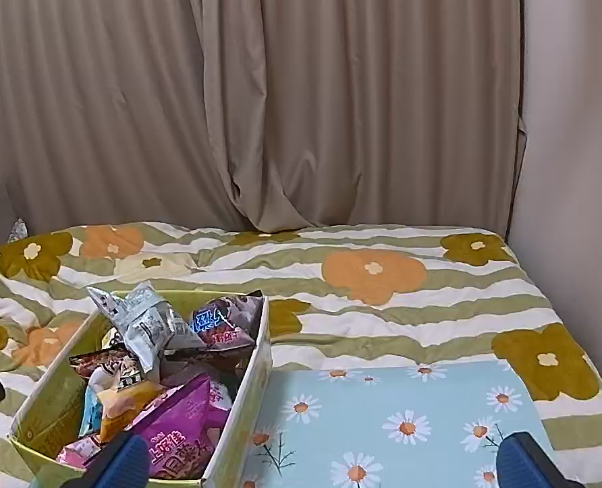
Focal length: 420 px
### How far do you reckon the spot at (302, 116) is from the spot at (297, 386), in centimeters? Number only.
110.4

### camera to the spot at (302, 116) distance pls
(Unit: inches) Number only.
56.5

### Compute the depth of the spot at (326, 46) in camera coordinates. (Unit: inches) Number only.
51.4

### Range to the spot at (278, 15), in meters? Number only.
1.243

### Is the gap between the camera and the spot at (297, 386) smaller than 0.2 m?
Nope.

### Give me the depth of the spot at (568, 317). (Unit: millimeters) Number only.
1062

